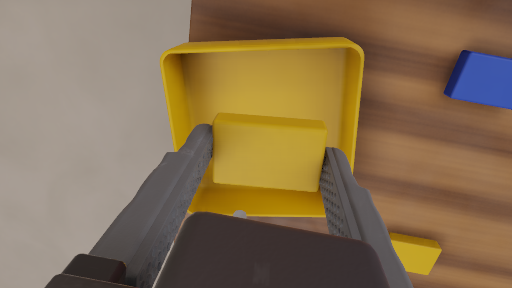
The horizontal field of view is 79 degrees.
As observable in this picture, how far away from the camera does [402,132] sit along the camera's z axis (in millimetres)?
272

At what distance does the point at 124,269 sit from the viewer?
0.07m

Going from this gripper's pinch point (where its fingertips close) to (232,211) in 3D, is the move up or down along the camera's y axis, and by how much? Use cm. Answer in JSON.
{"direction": "down", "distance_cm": 5.5}

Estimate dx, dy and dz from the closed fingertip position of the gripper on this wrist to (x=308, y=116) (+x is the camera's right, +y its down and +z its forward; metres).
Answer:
(0.039, -0.027, 0.100)

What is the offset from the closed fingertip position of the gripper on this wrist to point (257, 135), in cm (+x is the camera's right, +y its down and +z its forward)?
(-0.6, -0.7, -1.8)

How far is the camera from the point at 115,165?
1227 mm

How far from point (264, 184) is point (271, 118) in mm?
34

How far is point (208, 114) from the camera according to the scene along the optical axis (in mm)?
275

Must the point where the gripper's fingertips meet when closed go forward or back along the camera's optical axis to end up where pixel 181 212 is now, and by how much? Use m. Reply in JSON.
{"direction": "back", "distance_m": 0.055}

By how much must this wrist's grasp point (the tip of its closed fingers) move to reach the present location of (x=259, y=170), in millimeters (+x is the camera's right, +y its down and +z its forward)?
(-5, 10, -10)

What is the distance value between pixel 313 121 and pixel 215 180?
5.9 cm

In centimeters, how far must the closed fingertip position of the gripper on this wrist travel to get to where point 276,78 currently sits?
10.6

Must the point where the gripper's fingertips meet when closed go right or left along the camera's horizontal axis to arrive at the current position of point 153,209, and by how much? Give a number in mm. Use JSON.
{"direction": "left", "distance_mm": 38}

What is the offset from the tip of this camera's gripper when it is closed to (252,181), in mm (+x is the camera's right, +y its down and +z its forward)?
(-8, 16, -7)

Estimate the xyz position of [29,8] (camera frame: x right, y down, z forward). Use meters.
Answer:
(-0.731, -0.437, 1.004)

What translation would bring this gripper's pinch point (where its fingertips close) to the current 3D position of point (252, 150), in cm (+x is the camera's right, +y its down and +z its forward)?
(-0.8, 0.0, -1.4)

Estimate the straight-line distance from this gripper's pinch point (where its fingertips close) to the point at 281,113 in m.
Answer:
0.11

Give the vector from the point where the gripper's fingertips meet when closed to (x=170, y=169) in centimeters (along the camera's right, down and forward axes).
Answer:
(-3.9, 0.7, -5.1)

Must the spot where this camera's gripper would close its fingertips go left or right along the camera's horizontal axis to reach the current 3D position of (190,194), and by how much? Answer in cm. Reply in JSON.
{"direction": "left", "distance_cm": 3.2}

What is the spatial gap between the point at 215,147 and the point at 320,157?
0.05 m
